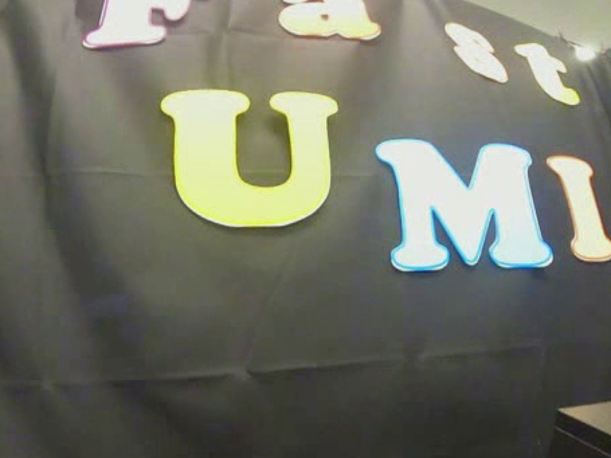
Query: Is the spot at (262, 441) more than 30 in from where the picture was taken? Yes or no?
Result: No.
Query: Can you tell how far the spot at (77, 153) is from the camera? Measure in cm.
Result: 65.4 cm.
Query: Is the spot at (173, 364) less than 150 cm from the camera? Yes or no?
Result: Yes.
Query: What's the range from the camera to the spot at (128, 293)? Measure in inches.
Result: 24.7 in.
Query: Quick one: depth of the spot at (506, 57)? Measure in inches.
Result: 41.3 in.
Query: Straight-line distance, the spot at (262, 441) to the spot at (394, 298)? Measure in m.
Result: 0.363 m.
